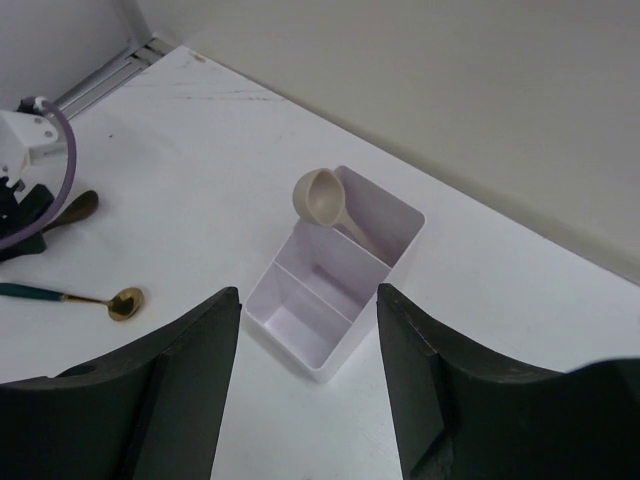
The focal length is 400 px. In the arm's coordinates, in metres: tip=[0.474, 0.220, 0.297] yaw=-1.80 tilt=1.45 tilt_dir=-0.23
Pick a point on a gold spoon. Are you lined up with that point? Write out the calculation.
Gold spoon: at (127, 302)
Spot straight below the gripper: (330, 416)
Error right in the image: about -0.227 m
Error up in the image: about 0.123 m
Image right, in the arm's axes = (cos(yaw), sin(yaw)) = (cos(-1.80), sin(-1.80)) = (-0.227, -0.974)
Image up, in the arm's axes = (-sin(yaw), cos(yaw)) = (0.974, -0.227)
Move = error right * image right + error up * image up = -0.227 * (-0.227, -0.974) + 0.123 * (0.974, -0.227) = (0.171, 0.193) m
New position = tip + move = (0.474, 0.220) + (0.171, 0.193) = (0.645, 0.413) m
Distance to move = sqrt(0.171^2 + 0.193^2) = 0.258 m
Lined up (within 0.02 m)? 0.258 >= 0.02, so no
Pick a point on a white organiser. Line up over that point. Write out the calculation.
White organiser: at (312, 302)
Spot straight below the gripper: (330, 416)
Error right in the image: about -0.013 m
Error up in the image: about 0.088 m
Image right, in the arm's axes = (cos(yaw), sin(yaw)) = (cos(-1.80), sin(-1.80)) = (-0.227, -0.974)
Image up, in the arm's axes = (-sin(yaw), cos(yaw)) = (0.974, -0.227)
Move = error right * image right + error up * image up = -0.013 * (-0.227, -0.974) + 0.088 * (0.974, -0.227) = (0.089, -0.007) m
New position = tip + move = (0.474, 0.220) + (0.089, -0.007) = (0.563, 0.213) m
Distance to move = sqrt(0.089^2 + (-0.007)^2) = 0.089 m
Lined up already (within 0.02 m)? 0.089 >= 0.02, so no
